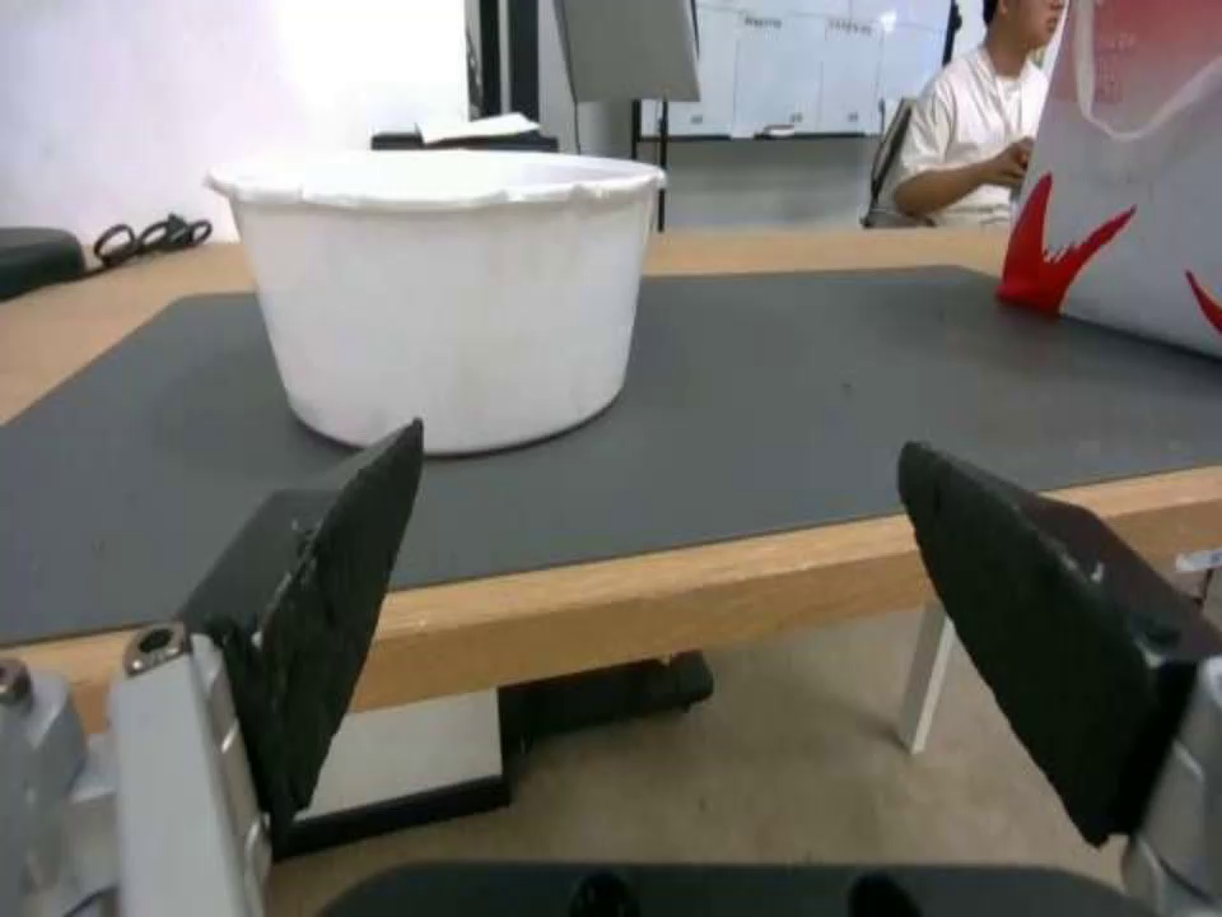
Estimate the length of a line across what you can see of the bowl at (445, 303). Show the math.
Real span ≈ 18.6 cm
Endpoints: (260, 303), (637, 303)
Span in the image = 637 - 260 = 377 px
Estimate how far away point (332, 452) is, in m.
0.300
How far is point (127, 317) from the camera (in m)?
0.474
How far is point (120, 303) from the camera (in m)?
0.506
